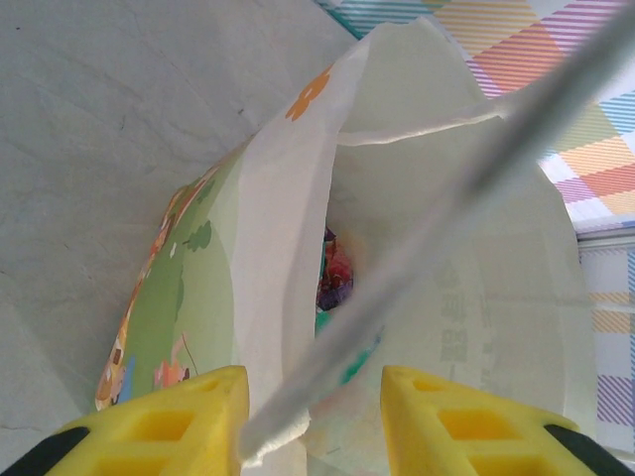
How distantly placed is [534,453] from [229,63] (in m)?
0.406

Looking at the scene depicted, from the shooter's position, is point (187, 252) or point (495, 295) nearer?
point (187, 252)

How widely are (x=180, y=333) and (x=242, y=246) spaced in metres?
0.062

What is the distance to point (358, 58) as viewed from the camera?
115 mm

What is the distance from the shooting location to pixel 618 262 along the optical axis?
0.839 metres

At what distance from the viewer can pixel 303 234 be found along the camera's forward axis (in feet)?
0.358

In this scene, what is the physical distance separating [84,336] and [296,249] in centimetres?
24.7

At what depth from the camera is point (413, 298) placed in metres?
0.273

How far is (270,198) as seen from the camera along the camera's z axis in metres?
0.129

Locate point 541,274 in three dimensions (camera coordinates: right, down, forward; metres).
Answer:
(0.123, 0.019, 0.208)

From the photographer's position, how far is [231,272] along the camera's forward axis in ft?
0.468

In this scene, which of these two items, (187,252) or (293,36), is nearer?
(187,252)

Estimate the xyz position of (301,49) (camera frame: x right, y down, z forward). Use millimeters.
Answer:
(-12, -219, 446)

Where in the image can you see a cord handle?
[448,220]

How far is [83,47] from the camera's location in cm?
30.7

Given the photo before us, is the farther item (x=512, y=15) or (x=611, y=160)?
(x=611, y=160)

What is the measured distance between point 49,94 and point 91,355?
0.648 ft

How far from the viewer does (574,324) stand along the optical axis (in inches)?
7.85
